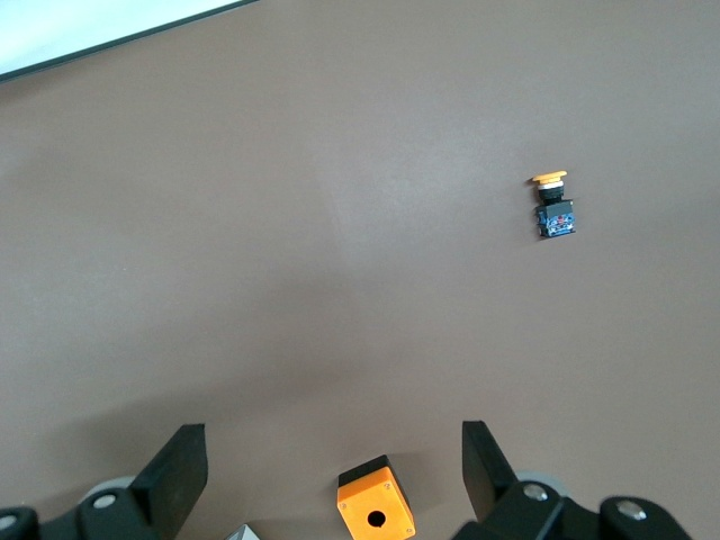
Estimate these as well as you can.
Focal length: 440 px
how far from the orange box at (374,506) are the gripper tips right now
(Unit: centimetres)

~42.3 cm.

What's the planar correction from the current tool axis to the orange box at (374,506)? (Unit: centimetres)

Right by 2.8 cm and down by 26.4 cm.

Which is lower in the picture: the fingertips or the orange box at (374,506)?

The orange box at (374,506).

